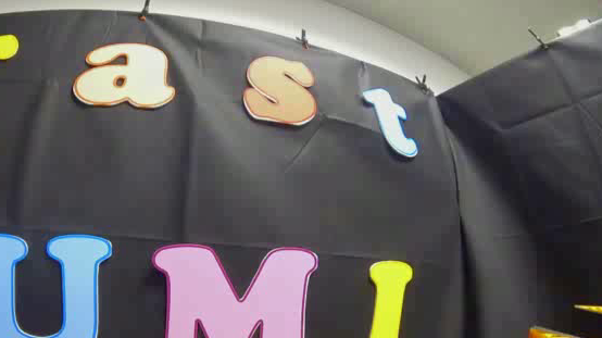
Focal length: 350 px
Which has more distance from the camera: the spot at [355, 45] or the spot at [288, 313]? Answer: the spot at [355, 45]
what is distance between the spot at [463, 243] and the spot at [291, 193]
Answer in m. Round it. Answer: approximately 0.62 metres
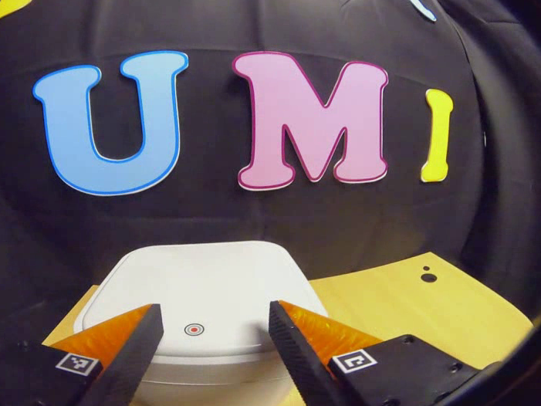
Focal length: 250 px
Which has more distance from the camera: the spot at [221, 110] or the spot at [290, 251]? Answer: the spot at [290, 251]
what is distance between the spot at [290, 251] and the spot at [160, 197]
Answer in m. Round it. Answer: approximately 0.34 metres
